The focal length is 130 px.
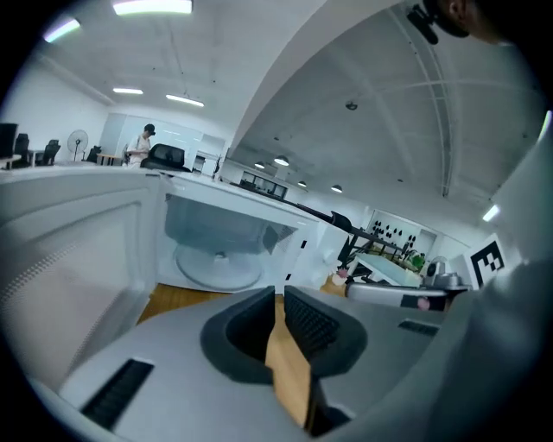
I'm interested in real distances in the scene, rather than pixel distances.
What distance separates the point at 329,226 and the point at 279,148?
4.459 meters

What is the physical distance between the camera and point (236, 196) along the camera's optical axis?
227mm

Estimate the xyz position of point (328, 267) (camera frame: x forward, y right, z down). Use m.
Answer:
(0.333, 0.141, 0.124)

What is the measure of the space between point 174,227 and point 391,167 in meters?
4.459

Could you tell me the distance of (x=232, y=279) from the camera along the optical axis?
30.8 cm

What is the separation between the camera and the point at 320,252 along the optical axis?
1.014ft

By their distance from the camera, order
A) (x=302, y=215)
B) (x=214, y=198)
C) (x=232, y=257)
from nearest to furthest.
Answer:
(x=214, y=198) → (x=302, y=215) → (x=232, y=257)

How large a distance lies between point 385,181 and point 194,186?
501.1 centimetres

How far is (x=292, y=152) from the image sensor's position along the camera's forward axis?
160.69 inches

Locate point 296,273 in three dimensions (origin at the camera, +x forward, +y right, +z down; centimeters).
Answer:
(33.6, 5.2, 13.9)

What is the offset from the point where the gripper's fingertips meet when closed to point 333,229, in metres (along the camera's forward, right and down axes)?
(0.190, 0.129, -0.036)

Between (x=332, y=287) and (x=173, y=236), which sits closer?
(x=173, y=236)

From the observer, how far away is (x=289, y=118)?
98.43 inches

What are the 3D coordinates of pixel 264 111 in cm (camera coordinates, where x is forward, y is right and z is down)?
(243.1, -28.6, -250.8)

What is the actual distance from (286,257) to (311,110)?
2958 millimetres

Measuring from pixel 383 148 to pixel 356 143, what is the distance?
636 millimetres

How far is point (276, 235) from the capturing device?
39.4cm

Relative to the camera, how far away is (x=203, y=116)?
3011 mm

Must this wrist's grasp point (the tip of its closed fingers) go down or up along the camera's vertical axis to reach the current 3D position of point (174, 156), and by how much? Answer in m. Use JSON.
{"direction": "up", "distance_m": 0.647}

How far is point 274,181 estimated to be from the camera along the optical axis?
5854 millimetres

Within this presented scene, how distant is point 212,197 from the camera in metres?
0.212

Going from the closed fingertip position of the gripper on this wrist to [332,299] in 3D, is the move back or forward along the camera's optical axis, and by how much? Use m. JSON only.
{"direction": "back", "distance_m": 0.035}

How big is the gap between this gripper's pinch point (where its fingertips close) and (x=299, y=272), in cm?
24.0

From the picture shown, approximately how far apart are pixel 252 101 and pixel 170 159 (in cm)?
127.1

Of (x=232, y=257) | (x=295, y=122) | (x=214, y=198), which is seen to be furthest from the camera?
(x=295, y=122)

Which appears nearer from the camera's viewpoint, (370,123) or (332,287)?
(332,287)

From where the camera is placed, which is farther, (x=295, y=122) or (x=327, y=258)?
(x=295, y=122)
